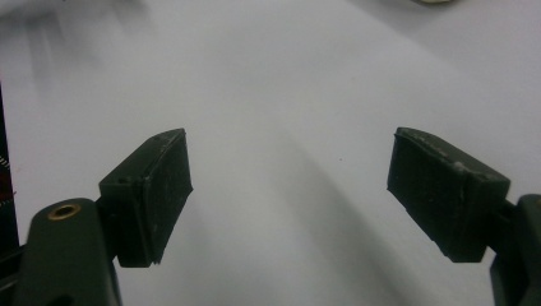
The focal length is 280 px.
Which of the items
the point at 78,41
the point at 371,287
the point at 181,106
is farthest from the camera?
the point at 78,41

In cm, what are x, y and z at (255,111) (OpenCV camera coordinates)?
(-0.9, -2.7, 18.5)

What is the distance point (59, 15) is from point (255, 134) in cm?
30.7

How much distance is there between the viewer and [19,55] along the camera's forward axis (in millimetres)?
288

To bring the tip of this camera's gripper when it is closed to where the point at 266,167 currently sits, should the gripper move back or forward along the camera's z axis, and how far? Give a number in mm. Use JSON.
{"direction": "forward", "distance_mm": 50}

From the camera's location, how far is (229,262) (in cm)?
14.0

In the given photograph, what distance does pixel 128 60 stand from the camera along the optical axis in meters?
0.245

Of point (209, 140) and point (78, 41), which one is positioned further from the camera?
point (78, 41)

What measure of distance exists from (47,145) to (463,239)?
0.264 m

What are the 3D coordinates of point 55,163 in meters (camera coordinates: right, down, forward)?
(-0.156, 0.008, 0.200)

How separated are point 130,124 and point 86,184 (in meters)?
0.051

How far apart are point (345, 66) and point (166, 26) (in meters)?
0.175

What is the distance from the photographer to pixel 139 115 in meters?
0.207

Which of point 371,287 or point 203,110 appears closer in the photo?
point 371,287

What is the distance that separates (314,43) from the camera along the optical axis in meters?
0.205

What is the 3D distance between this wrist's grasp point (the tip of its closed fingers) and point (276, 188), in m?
0.045

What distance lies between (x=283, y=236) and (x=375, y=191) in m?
0.052

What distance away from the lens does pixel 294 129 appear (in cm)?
17.2

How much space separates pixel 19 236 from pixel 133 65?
5.89 inches

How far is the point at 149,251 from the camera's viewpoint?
0.242 ft

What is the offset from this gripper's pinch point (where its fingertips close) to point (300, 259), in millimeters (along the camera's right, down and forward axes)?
(6, 45, 21)

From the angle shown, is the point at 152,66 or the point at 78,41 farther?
the point at 78,41

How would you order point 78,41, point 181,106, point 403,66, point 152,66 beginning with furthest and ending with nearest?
point 78,41 → point 152,66 → point 181,106 → point 403,66

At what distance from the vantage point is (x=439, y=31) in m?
0.186

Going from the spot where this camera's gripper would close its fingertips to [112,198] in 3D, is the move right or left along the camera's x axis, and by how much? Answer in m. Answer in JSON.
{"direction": "left", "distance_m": 0.048}

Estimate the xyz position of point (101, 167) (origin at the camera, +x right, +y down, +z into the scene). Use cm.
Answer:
(-11.5, 1.0, 18.9)

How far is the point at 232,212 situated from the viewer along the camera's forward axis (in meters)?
0.153
